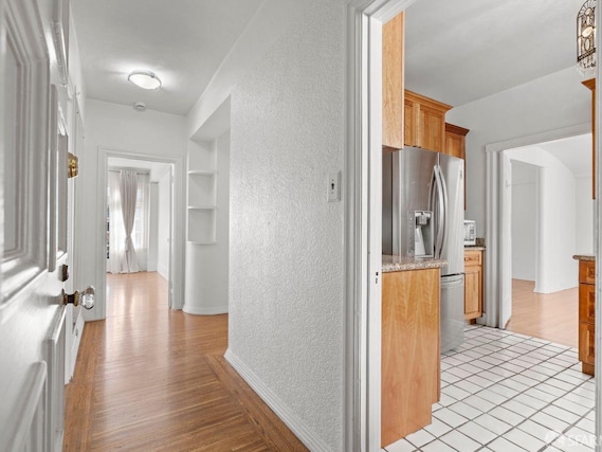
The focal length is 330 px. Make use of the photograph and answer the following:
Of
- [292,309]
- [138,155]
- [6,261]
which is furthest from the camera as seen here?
[138,155]

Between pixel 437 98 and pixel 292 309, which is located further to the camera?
pixel 437 98

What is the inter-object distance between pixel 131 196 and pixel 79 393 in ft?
20.1

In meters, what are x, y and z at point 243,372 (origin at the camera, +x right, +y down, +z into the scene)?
(-0.42, 1.06, 2.36)

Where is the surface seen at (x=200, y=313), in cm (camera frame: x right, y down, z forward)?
(-126, 109, 401)

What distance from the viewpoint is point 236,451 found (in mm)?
1571

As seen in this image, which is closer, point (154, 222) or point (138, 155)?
point (138, 155)

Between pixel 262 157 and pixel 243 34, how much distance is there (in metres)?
1.06

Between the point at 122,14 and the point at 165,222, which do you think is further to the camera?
the point at 165,222

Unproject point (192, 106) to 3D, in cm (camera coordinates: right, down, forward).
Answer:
(-134, -146, 395)

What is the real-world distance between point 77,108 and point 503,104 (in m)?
4.34

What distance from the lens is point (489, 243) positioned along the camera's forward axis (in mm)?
3853

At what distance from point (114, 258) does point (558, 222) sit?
9010mm

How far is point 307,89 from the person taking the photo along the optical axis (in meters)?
1.72

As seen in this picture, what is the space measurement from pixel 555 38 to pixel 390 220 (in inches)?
79.1

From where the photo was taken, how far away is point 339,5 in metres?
1.49

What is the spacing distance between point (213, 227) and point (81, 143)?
1.70 meters

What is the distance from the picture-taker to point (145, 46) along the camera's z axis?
2.65m

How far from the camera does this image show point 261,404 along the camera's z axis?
200 centimetres

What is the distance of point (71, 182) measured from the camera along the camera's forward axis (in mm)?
2243

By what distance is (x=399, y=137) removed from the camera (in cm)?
184

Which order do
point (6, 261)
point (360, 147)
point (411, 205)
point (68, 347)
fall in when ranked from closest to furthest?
point (6, 261), point (360, 147), point (68, 347), point (411, 205)

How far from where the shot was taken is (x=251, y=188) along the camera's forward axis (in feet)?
7.61
